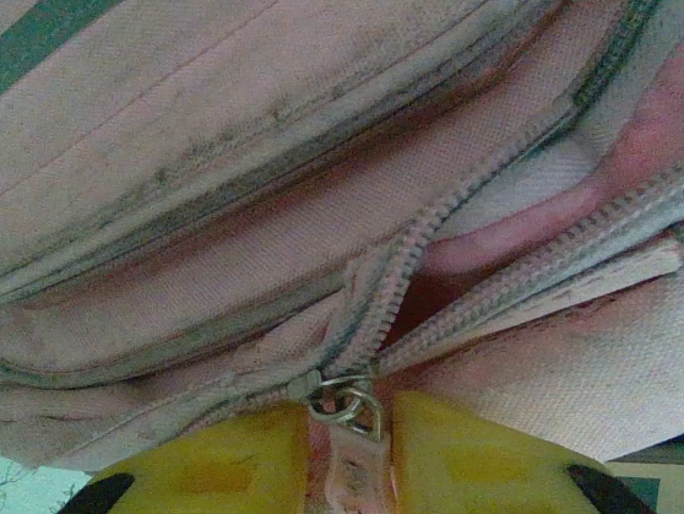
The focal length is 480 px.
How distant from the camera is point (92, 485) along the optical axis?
0.06 meters

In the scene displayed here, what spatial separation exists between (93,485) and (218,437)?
0.71 inches

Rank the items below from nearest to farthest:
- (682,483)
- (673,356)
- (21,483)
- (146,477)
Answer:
1. (146,477)
2. (673,356)
3. (682,483)
4. (21,483)

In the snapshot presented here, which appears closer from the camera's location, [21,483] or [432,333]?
[432,333]

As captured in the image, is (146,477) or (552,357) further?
(552,357)

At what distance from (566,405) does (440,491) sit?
4.1 cm

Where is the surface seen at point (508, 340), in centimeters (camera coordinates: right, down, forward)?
(3.2, 1.6, 9.2)

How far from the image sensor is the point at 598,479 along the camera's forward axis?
2.42 inches

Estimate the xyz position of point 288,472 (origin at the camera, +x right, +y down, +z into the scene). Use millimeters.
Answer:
(-8, 34, 76)

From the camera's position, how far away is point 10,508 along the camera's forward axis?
20.1cm

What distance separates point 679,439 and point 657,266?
0.15m

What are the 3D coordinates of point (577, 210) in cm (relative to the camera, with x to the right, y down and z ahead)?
(4.2, -0.8, 8.4)

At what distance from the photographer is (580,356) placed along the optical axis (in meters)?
0.09

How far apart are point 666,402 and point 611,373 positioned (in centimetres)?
1.3

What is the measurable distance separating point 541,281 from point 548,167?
2.1 centimetres

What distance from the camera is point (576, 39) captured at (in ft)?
0.28

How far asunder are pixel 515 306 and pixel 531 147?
28 millimetres

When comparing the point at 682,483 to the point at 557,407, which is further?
the point at 682,483

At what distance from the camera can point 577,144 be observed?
0.281ft

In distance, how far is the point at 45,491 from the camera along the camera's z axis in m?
0.20

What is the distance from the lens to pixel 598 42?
84 millimetres

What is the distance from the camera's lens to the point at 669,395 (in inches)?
3.46

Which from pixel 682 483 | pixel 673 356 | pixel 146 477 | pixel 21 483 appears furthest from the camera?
pixel 21 483
